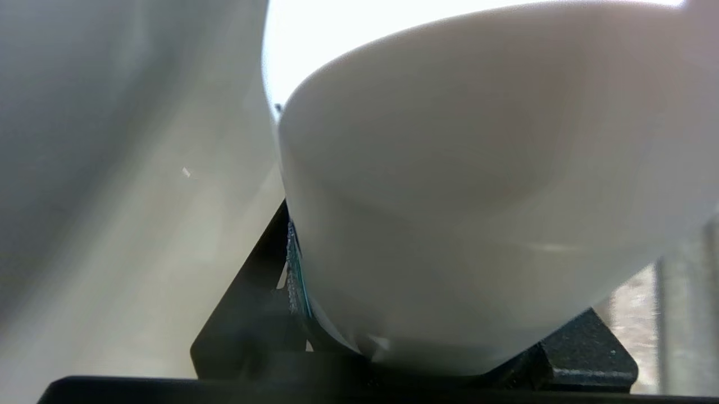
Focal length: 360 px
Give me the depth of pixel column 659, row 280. around 368 millimetres
